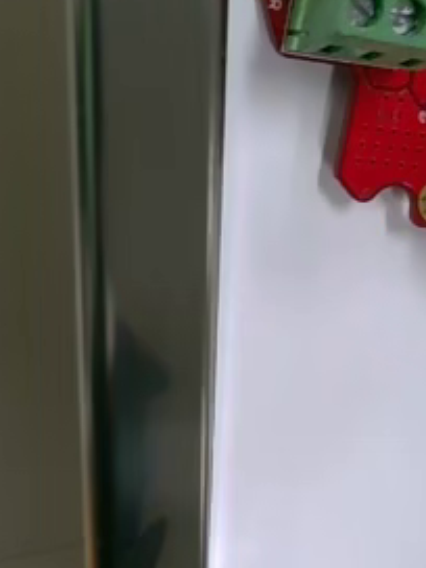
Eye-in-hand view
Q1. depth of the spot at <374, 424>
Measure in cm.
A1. 15.4 cm.

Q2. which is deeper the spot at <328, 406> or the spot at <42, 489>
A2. The spot at <328, 406>.

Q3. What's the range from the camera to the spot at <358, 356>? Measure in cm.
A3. 14.7 cm.

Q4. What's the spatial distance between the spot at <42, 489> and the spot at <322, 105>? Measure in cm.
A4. 6.9 cm.

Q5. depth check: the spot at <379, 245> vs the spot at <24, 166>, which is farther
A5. The spot at <379, 245>.

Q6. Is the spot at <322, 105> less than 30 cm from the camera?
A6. Yes.

